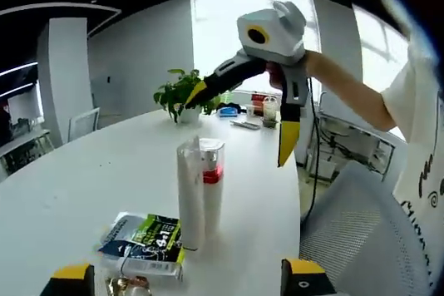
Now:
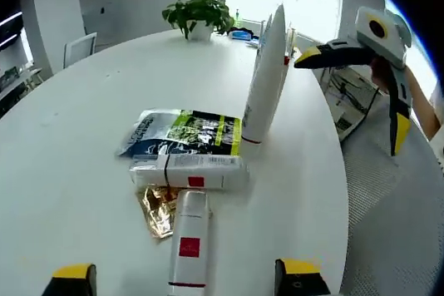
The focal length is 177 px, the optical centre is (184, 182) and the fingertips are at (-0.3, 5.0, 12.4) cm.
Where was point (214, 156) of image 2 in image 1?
[155, 262]
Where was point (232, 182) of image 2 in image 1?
[167, 282]
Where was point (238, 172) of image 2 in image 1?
[170, 276]
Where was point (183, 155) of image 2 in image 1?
[135, 259]
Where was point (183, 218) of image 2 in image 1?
out of view
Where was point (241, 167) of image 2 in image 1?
[173, 272]
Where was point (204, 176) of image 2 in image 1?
[146, 276]
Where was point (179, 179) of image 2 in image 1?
[130, 276]
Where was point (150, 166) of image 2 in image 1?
[113, 264]
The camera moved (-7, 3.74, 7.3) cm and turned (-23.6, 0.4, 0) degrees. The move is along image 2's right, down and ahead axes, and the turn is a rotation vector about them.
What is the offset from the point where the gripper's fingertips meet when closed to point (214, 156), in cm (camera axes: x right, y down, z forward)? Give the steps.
Match in image 1: (155, 262)
Lens distortion: small
Corrected for the turn = (155, 262) rotated by (23.6, -0.4, 0) degrees = (156, 184)
Parallax in x = 156 - 214 = -58 px
Pixels from centre = 156 - 184 = -28 px
Depth = (focal length × move right - pixels from centre × move ahead) / parallax = (177 × (-7) - (-28) × 7.3) / (-58) = (-1239 - (-204.4)) / (-58) = -1034.6 / (-58) = 17.8 cm
Right of the camera = (x - centre x) × depth / focal length = (214 - 184) × 17.8 / 177 = 3.0 cm
Down from the camera = (y - centre y) × depth / focal length = (156 - 182) × 17.8 / 177 = -2.6 cm
From the fingertips = (right, down, depth) - fingertips = (3.0, -2.6, 17.8) - (-0.3, 5.0, 12.4) = (3.3, -7.6, 5.4) cm
Would the fingertips close on that exact spot? no
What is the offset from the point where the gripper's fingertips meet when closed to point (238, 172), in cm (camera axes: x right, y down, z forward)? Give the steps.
Match in image 1: (170, 276)
Lens distortion: large, but it mostly cancels out here
Corrected for the turn = (170, 276) rotated by (23.6, -0.4, 0) degrees = (170, 196)
Parallax in x = 170 - 238 = -68 px
Pixels from centre = 170 - 184 = -14 px
Depth = (focal length × move right - pixels from centre × move ahead) / parallax = (177 × (-7) - (-14) × 7.3) / (-68) = (-1239 - (-102.2)) / (-68) = -1136.8 / (-68) = 16.7 cm
Right of the camera ≈ 5.3 cm
Down from the camera ≈ -1.0 cm
From the fingertips = (right, down, depth) - fingertips = (5.3, -1.0, 16.7) - (-0.3, 5.0, 12.4) = (5.6, -6.0, 4.3) cm
Would the fingertips close on that exact spot? no
